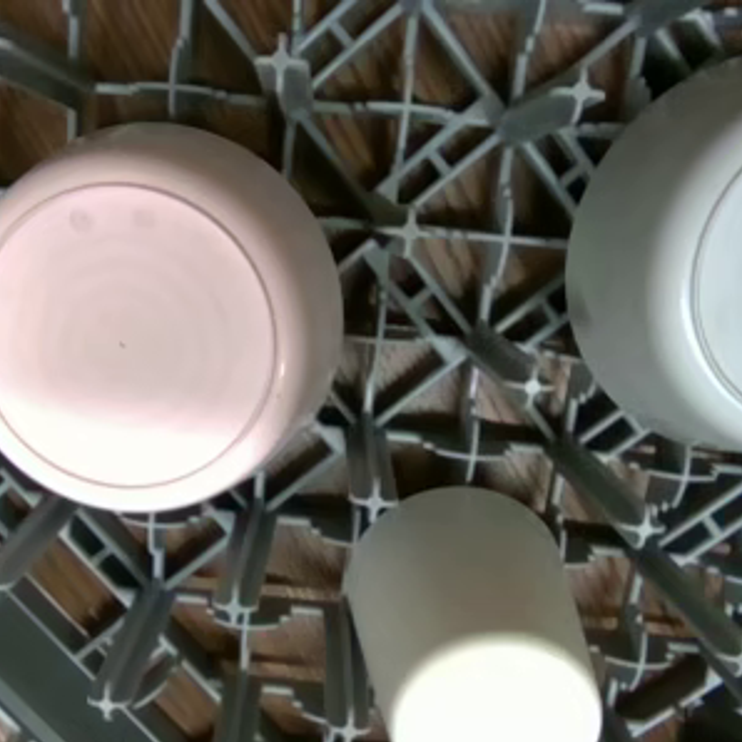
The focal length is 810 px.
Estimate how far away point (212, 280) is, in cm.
20.5
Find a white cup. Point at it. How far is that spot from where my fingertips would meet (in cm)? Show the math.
Where the fingertips would meet: at (279, 737), depth ~ 9.5 cm
White cup: at (471, 636), depth ~ 21.1 cm
Ahead = object depth - fingertip depth = 21.1 - 9.5 = 11.6 cm
Right of the fingertips ~ 4.9 cm
Down from the fingertips ~ 1.5 cm
Distance = sqrt(ahead**2 + right**2 + down**2) = sqrt(11.6**2 + 4.9**2 + 1.5**2) = 12.7 cm
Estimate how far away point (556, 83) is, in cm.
25.8
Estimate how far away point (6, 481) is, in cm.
31.2
